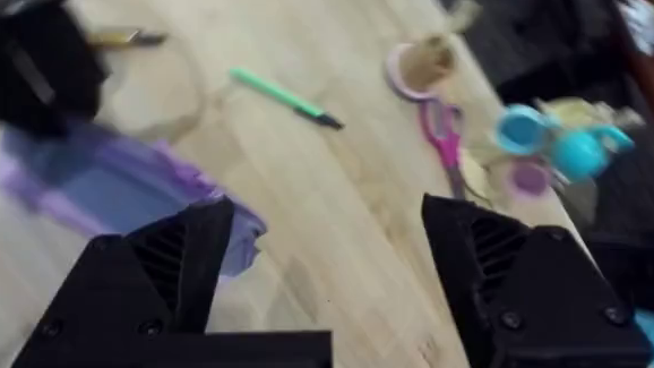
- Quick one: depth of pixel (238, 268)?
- 37.5 cm
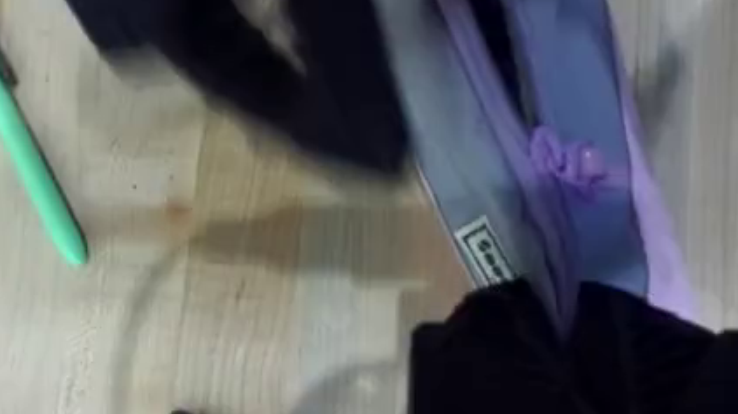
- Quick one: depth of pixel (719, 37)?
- 27.3 cm
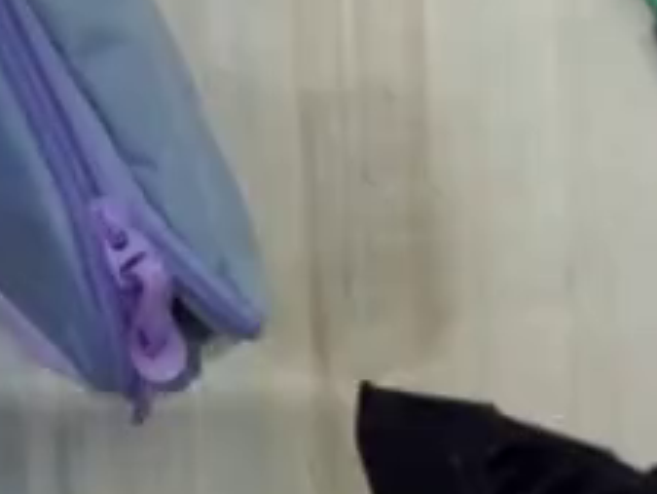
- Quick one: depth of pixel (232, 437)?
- 36.1 cm
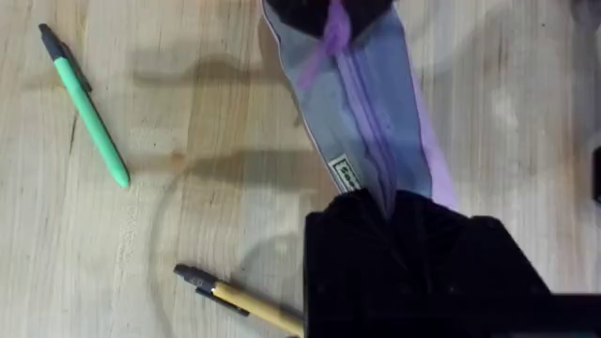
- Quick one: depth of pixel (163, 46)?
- 27.5 cm
